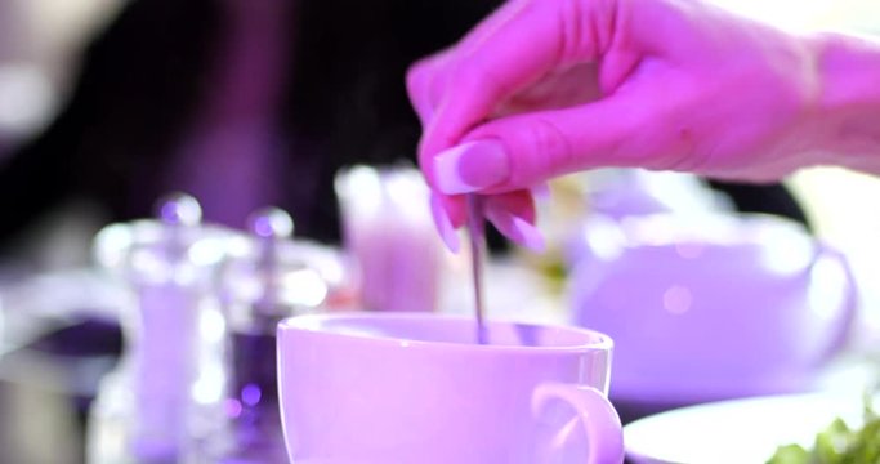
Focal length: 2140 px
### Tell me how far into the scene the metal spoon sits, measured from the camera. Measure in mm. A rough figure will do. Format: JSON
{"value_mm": 667}

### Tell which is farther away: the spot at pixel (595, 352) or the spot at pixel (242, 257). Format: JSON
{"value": "spot at pixel (242, 257)"}

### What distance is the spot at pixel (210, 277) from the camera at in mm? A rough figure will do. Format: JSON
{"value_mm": 925}

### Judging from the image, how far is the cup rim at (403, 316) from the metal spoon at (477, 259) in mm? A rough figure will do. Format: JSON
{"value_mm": 29}

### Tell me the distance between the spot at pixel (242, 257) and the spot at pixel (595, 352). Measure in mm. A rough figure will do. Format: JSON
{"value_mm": 314}

